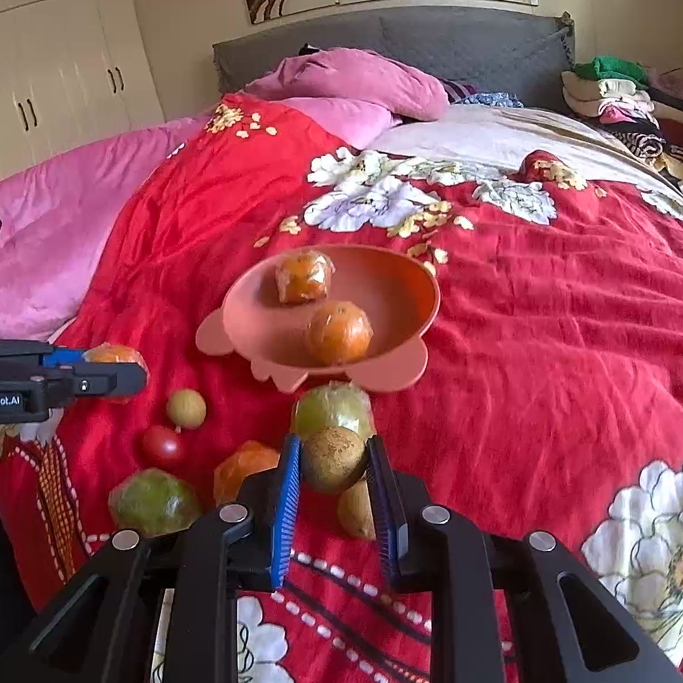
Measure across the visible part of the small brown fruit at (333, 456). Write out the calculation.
Physical span ≈ 2.2 cm
Edge pixels: (333, 426), (333, 494)
Apparent span = 494 - 426 = 68 px
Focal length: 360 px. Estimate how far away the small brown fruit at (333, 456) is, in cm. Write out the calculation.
Depth = focal length × physical span / apparent span = 360 × 2.2 / 68 = 11.6 cm
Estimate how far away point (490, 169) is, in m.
0.473
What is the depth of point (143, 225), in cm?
36.8
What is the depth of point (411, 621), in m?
0.115
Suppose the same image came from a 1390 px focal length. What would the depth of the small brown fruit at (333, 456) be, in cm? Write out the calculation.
Depth = focal length × physical span / apparent span = 1390 × 2.2 / 68 = 45.0 cm
